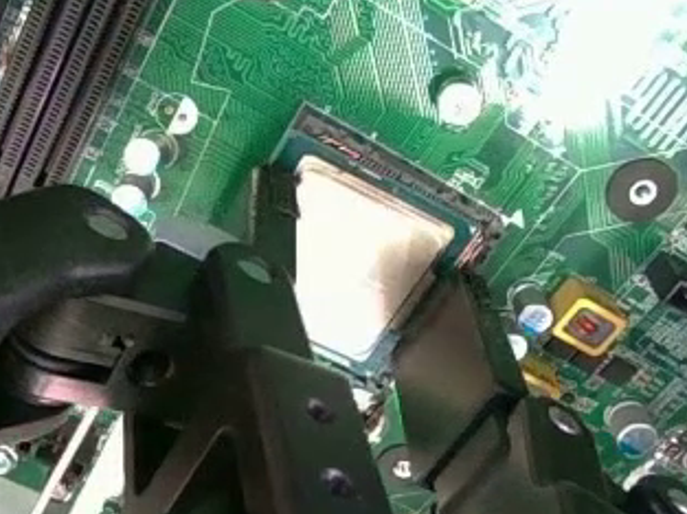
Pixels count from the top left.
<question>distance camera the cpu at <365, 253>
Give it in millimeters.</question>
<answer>157 mm</answer>
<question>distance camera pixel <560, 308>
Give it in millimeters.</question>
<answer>162 mm</answer>
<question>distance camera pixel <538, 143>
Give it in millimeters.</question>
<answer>153 mm</answer>
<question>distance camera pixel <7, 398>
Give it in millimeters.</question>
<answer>106 mm</answer>
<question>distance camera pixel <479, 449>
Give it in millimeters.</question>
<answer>131 mm</answer>
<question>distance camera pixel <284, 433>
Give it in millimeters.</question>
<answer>85 mm</answer>
